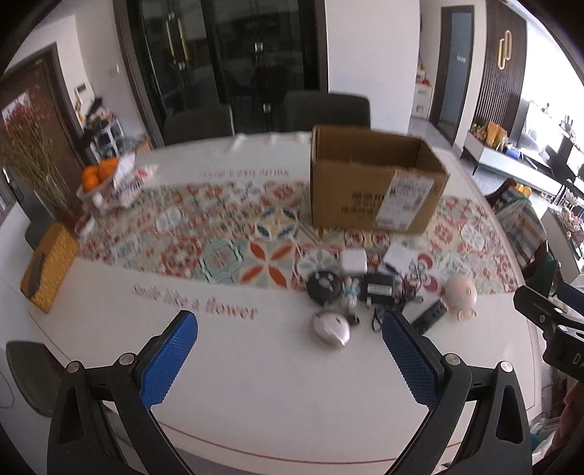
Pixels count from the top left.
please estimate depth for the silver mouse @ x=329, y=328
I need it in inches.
From the lens, the silver mouse @ x=329, y=328 is about 11.3 in away.
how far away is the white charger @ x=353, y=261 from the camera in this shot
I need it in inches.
The white charger @ x=353, y=261 sits 13.8 in from the camera.
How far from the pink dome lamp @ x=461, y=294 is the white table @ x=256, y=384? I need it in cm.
The straight-line distance between the white table @ x=256, y=384 and the pink dome lamp @ x=461, y=294 is 35.1 cm.
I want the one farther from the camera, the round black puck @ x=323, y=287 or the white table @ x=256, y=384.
When the round black puck @ x=323, y=287 and the white table @ x=256, y=384 are compared by camera distance, the farther is the round black puck.
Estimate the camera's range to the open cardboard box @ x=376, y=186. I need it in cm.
The z-distance from the camera to the open cardboard box @ x=376, y=186 is 32.7 cm.
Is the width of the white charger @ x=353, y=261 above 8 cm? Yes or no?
No.
